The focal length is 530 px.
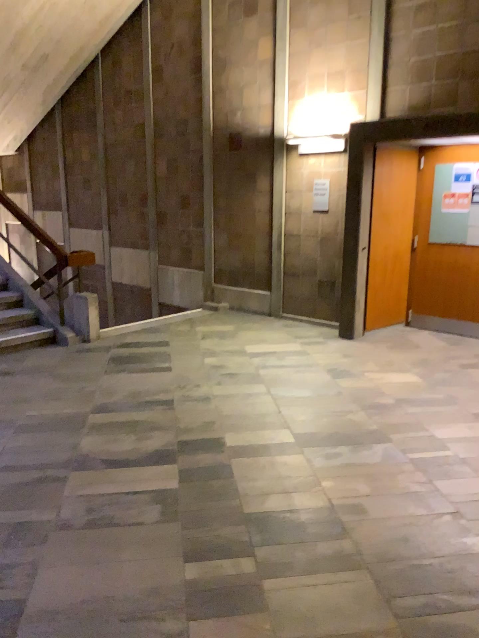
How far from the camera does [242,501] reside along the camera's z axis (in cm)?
269

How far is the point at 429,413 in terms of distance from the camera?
3.79 metres

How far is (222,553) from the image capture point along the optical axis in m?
2.30

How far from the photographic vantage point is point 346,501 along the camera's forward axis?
2.69 m

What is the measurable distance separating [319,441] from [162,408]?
1.20 meters

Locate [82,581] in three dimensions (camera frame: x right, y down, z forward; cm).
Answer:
(-63, 108, 213)

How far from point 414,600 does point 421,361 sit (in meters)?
3.16

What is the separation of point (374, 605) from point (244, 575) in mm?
513

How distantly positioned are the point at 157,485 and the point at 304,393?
1.65 meters

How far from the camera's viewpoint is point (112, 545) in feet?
7.68

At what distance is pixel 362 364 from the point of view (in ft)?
15.9

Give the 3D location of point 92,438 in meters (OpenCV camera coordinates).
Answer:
(-0.93, 0.81, 3.39)

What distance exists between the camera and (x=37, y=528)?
246 centimetres

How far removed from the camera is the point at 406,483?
2854 mm

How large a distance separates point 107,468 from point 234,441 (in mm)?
808

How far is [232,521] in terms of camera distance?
253 centimetres

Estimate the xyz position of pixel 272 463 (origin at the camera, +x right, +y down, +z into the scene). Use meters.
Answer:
(0.19, 0.88, 3.08)
